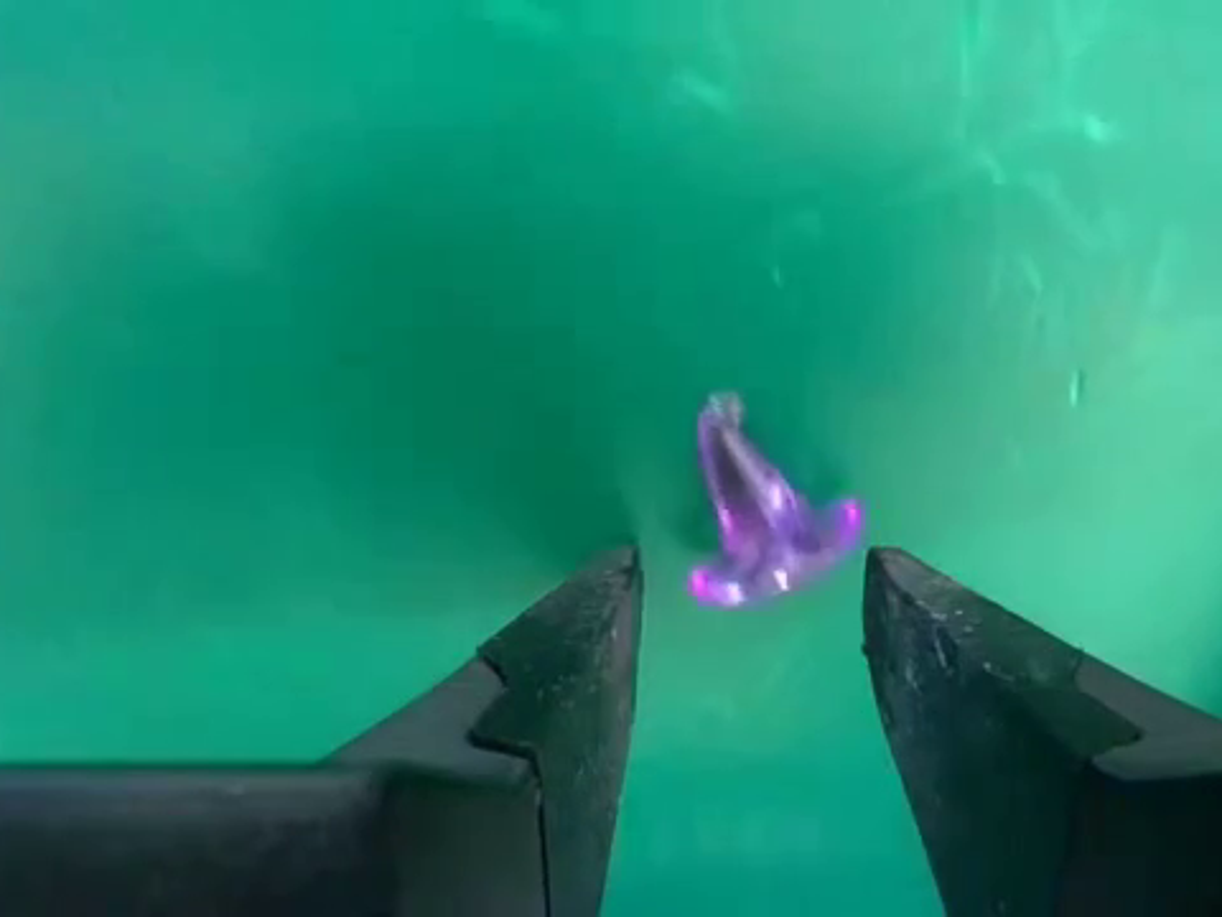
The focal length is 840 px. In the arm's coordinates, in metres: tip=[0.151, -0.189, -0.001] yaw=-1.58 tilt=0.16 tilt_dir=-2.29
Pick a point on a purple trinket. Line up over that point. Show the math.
Purple trinket: pixel (762, 510)
Where the gripper would land: (766, 570)
Gap right in the image: about -0.001 m
Gap up in the image: about 0.010 m
Image right, in the arm's axes = (cos(yaw), sin(yaw)) = (cos(-1.58), sin(-1.58)) = (-0.009, -1.000)
Image up, in the arm's axes = (-sin(yaw), cos(yaw)) = (1.000, -0.009)
Move = gap right * image right + gap up * image up = -0.001 * (-0.009, -1.000) + 0.010 * (1.000, -0.009) = (0.010, 0.001) m
Goal = tip + move = (0.151, -0.189) + (0.010, 0.001) = (0.161, -0.188) m
Length of the move = sqrt(0.010^2 + 0.001^2) = 0.010 m
Already lined up (within 0.02 m)? 0.010 < 0.02, so yes
